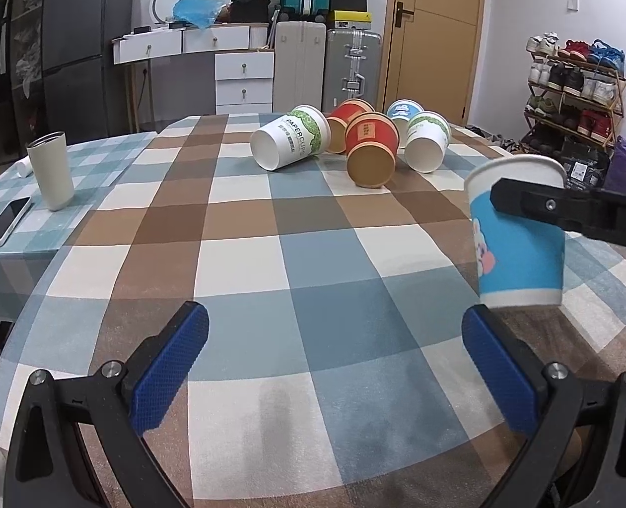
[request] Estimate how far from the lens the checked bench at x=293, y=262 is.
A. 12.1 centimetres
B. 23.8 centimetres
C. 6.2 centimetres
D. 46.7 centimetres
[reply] B.
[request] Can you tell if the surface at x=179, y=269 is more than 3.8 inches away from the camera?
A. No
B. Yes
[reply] B.
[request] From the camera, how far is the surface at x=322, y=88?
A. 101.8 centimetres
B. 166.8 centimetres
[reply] B.
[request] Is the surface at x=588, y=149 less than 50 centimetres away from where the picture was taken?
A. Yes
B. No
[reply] B.
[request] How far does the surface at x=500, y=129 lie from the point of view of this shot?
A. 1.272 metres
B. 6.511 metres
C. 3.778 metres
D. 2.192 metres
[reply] D.
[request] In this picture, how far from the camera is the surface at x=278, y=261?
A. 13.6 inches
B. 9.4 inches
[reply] B.
